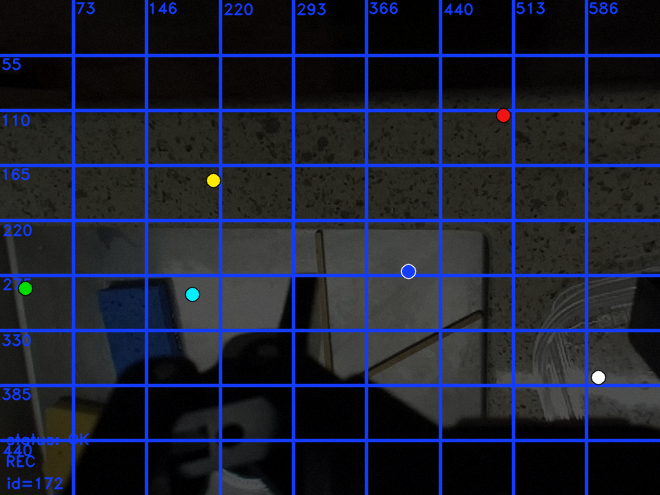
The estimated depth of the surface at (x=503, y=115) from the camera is 35.9 cm.
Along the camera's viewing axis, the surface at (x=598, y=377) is 37.8 cm out.
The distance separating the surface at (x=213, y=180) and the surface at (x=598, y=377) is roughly 30.0 cm.
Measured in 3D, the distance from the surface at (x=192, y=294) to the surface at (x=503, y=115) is 39.4 cm.
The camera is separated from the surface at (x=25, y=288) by 68.3 cm.
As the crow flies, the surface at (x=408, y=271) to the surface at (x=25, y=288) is 43.9 cm.
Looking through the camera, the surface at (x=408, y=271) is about 55.7 cm away.
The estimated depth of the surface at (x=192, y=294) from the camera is 62.7 cm.
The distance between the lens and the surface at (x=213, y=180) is 42.1 cm.
